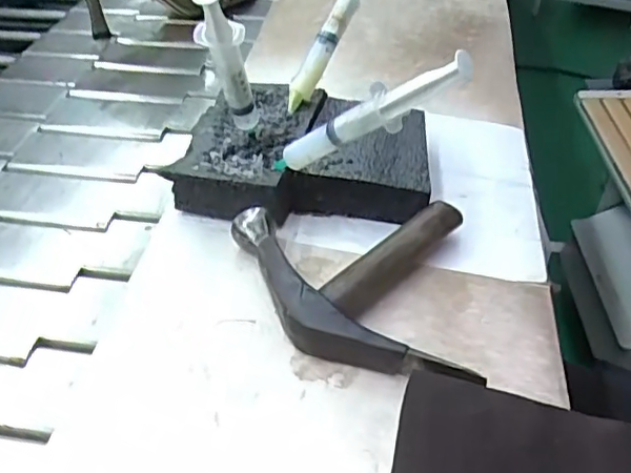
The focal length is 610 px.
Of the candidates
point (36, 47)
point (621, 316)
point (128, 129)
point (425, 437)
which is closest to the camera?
point (425, 437)

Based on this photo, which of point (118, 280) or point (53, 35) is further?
point (53, 35)

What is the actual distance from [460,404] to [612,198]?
1034 mm

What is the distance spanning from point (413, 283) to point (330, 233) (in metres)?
0.067

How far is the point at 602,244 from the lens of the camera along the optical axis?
1.102m

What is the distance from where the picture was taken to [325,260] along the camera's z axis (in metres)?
0.376

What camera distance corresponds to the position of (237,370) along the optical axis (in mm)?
319

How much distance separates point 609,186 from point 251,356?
1.046m

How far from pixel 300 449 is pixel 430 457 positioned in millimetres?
61

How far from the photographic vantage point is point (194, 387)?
31.1 centimetres

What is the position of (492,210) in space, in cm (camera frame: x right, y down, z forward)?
(11.9, -1.7, 41.1)

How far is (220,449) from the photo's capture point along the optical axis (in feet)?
0.945

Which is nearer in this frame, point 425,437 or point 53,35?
point 425,437

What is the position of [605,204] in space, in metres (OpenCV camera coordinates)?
(0.561, -0.062, 1.185)

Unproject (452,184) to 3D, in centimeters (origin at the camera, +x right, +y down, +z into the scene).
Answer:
(9.6, -3.6, 42.7)

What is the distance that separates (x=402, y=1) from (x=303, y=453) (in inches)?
20.34

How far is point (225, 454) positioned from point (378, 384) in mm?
84

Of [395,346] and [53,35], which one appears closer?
[395,346]

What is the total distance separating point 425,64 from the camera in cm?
54.2

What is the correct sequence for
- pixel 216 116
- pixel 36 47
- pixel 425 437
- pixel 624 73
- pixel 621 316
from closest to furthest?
pixel 425 437 → pixel 216 116 → pixel 36 47 → pixel 621 316 → pixel 624 73

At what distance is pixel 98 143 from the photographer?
1.896 ft

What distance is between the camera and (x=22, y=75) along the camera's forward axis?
2.226 feet

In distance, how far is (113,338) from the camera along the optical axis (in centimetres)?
39.4
